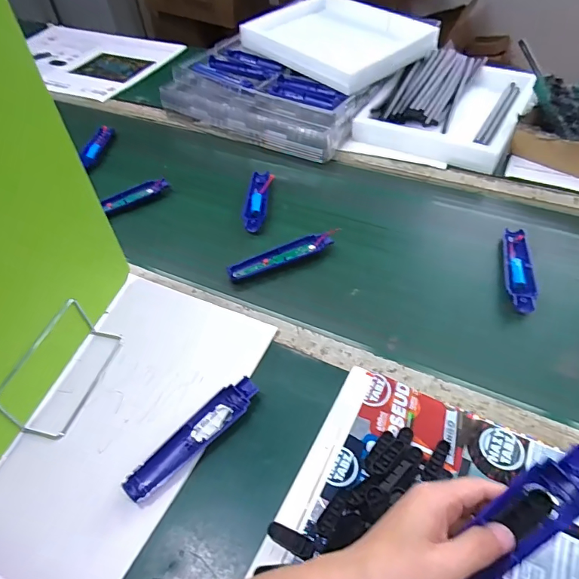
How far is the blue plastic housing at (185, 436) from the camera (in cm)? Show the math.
Edge pixels: (129, 496), (253, 383)
Physical span ≈ 18.9 cm
Span in pixels = √((253 − 129)² + (496 − 383)²) = 168 px
Focal length ≈ 430 px
Depth = focal length × physical span ÷ span in pixels = 430 × 18.9 ÷ 168 = 48.4 cm
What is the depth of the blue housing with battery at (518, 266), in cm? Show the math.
Edge pixels: (508, 229), (526, 315)
Physical span ≈ 12.7 cm
Span in pixels = √((526 − 508)² + (315 − 229)²) = 88 px
Depth = focal length × physical span ÷ span in pixels = 430 × 12.7 ÷ 88 = 62.1 cm
